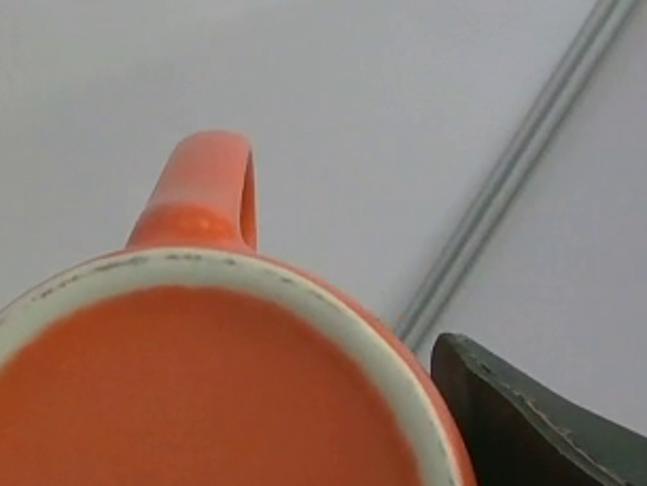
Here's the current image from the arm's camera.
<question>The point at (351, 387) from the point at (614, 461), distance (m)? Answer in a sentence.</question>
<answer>The direct distance between the point at (351, 387) and the point at (614, 461) works out to 0.031 meters.</answer>
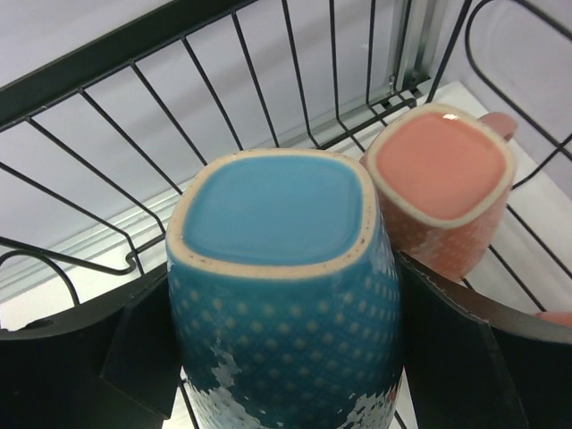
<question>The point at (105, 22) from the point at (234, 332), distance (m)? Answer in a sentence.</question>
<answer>The direct distance between the point at (105, 22) and the point at (234, 332) works out to 0.202 meters.</answer>
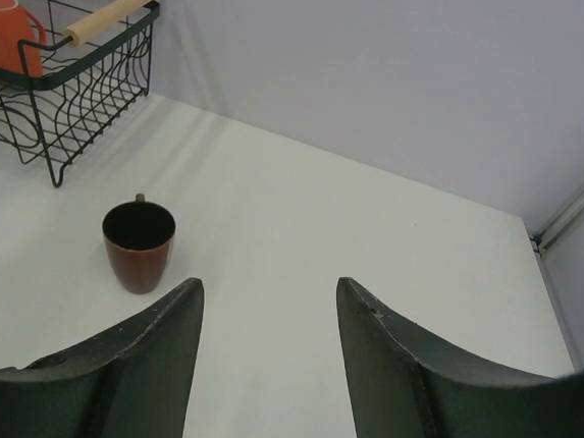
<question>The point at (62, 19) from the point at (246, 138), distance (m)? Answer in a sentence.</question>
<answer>The direct distance between the point at (62, 19) and the point at (246, 138) works out to 0.359 meters.</answer>
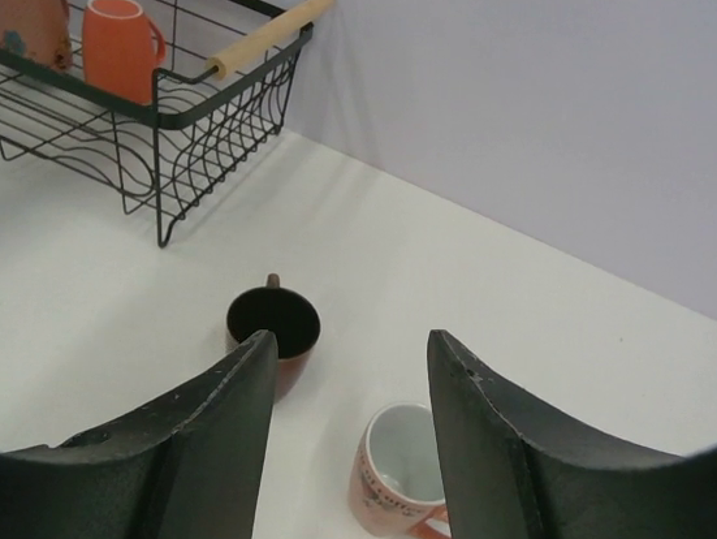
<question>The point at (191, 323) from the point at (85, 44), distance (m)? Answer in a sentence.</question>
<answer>The direct distance between the point at (191, 323) and the point at (85, 44) works out to 0.371 meters.</answer>
